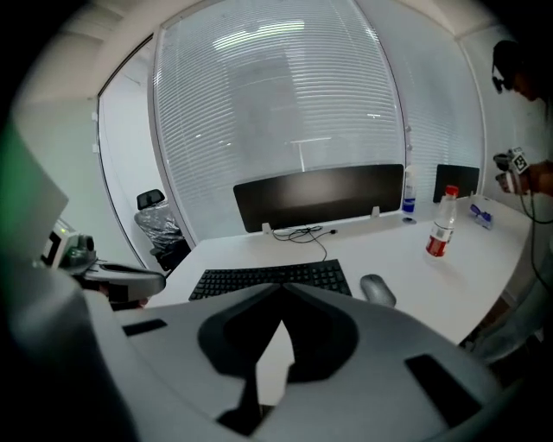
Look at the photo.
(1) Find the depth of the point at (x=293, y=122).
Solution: It's roughly 467 millimeters from the lens.
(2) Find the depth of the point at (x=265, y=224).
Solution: It's roughly 606 millimeters from the lens.
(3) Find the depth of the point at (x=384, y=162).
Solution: It's roughly 488 millimeters from the lens.
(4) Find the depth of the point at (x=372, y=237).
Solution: It's roughly 434 millimeters from the lens.
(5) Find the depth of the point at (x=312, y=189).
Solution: It's roughly 531 millimeters from the lens.
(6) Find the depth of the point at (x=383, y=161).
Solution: It's roughly 487 millimeters from the lens.
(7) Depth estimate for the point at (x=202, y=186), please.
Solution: Roughly 599 millimeters.
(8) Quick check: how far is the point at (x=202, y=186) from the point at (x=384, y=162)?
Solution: Roughly 898 millimeters in a straight line.
